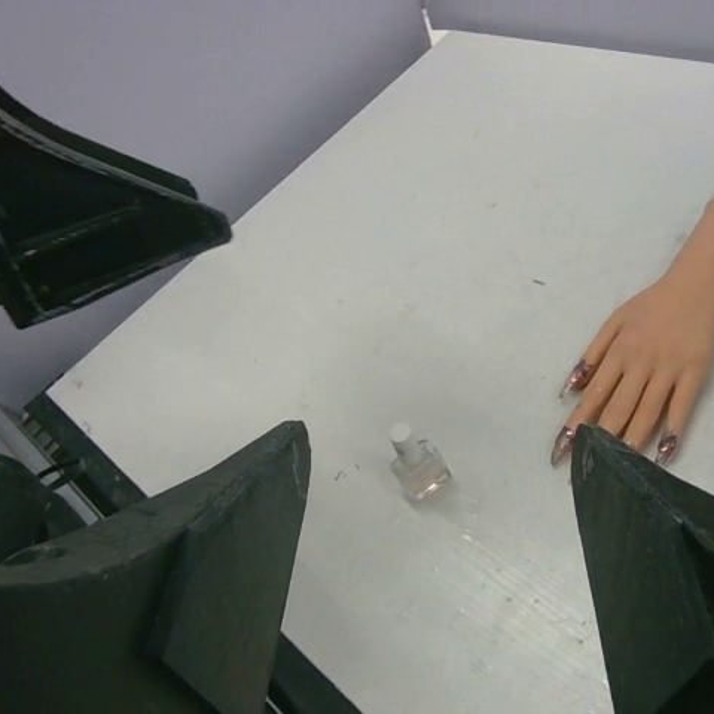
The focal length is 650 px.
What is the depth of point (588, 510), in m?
0.13
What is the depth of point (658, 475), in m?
0.11
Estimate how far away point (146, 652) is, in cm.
6.9
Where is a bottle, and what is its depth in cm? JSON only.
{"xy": [418, 467], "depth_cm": 46.6}
